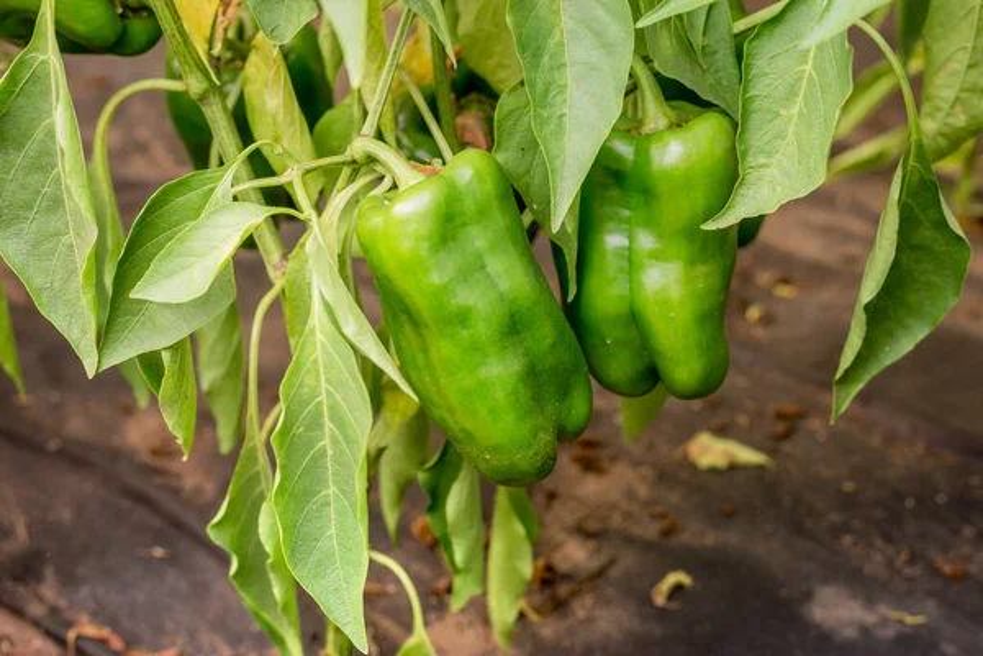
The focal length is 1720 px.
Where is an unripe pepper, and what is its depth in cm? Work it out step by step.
Pixel: (474, 317)
Edge pixels: (375, 143), (543, 478)
Size in pixels = sqrt((543 - 375)^2 + (478 - 143)^2) = 375 px
True size ≈ 13.6 cm
Depth = focal length * true size / size in pixels = 1720 * 13.6 / 375 = 62.4 cm
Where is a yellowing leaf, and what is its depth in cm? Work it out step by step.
Pixel: (723, 453)
Edge pixels: (687, 446), (774, 463)
Size in pixels = sqrt((774 - 687)^2 + (463 - 446)^2) = 89 px
True size ≈ 5.7 cm
Depth = focal length * true size / size in pixels = 1720 * 5.7 / 89 = 110.2 cm
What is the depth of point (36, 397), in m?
1.18
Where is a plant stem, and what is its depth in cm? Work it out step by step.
Pixel: (254, 356)
Edge pixels: (249, 428), (276, 282)
Size in pixels = sqrt((276 - 249)^2 + (428 - 282)^2) = 148 px
True size ≈ 5.8 cm
Depth = focal length * true size / size in pixels = 1720 * 5.8 / 148 = 67.4 cm
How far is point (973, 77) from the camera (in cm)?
67.2
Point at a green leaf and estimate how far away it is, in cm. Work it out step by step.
Pixel: (325, 471)
Edge pixels: (315, 297), (361, 648)
Size in pixels = sqrt((361 - 315)^2 + (648 - 297)^2) = 354 px
True size ≈ 12.1 cm
Depth = focal length * true size / size in pixels = 1720 * 12.1 / 354 = 58.8 cm
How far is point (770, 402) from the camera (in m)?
1.20
